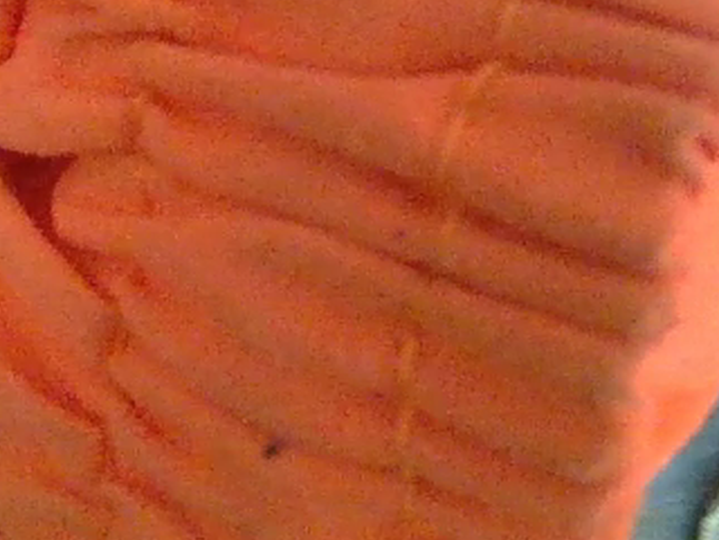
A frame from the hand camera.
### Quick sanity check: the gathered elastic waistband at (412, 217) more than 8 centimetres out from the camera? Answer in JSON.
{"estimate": false}

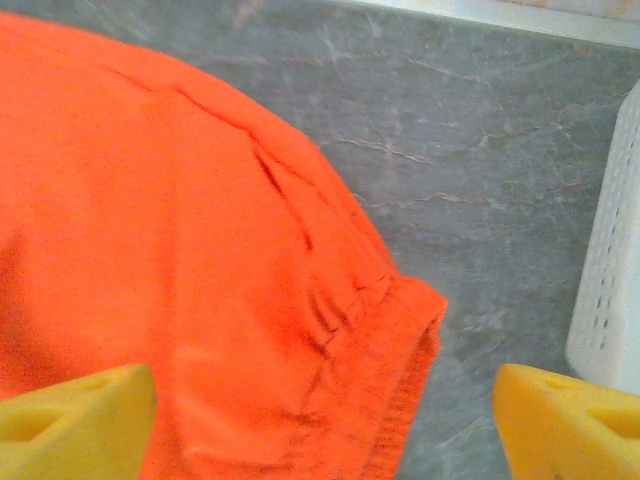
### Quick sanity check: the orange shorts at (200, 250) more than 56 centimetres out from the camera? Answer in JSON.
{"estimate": false}

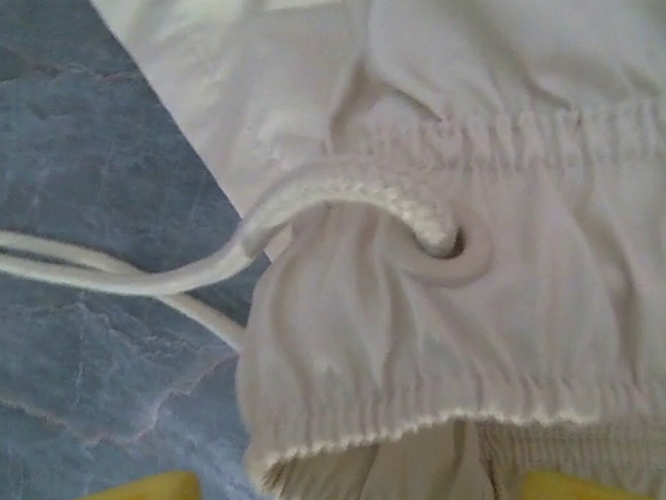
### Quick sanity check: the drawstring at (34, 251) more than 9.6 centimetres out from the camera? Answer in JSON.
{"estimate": true}

